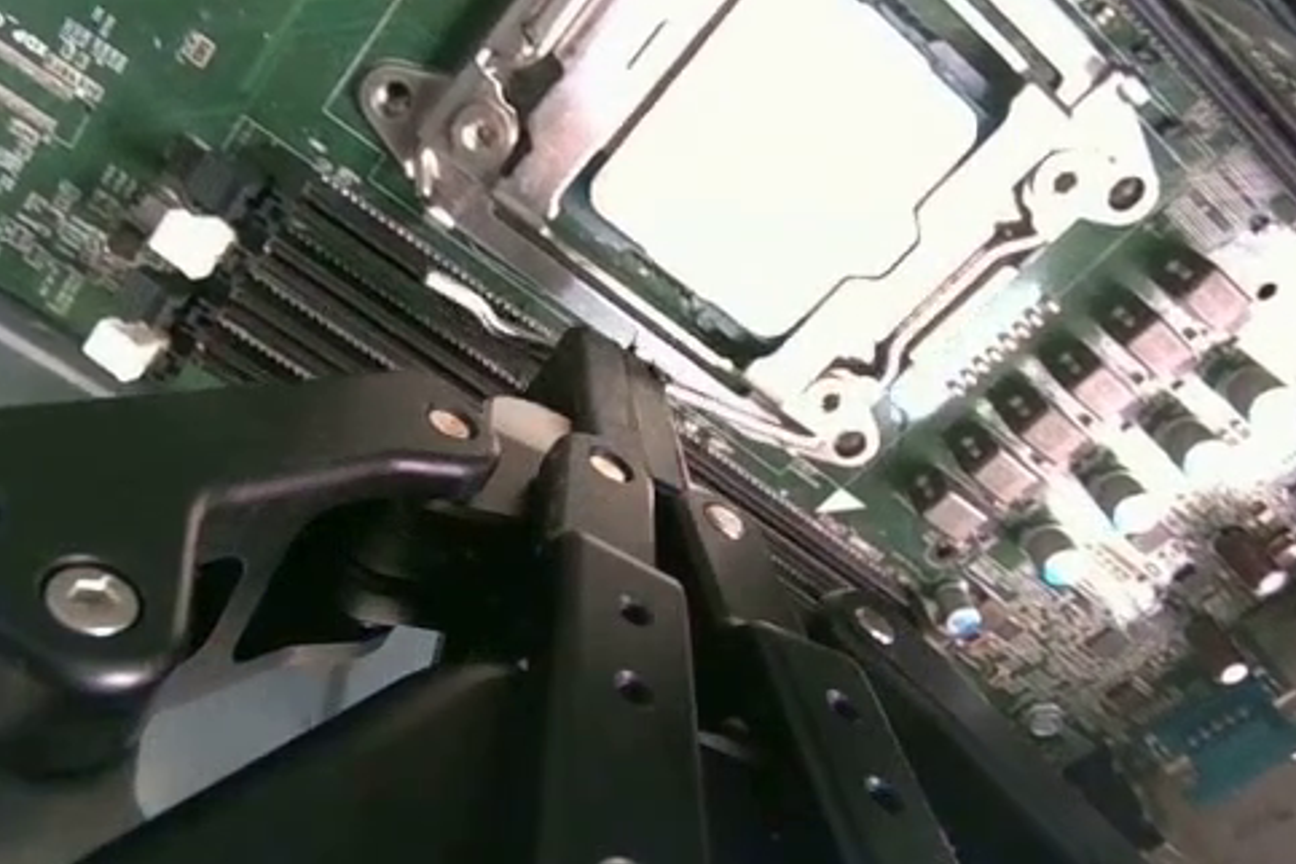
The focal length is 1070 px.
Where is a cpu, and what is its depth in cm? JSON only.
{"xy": [790, 140], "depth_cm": 14.8}
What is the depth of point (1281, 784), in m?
0.207
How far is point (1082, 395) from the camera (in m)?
0.172
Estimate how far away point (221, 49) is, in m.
0.150
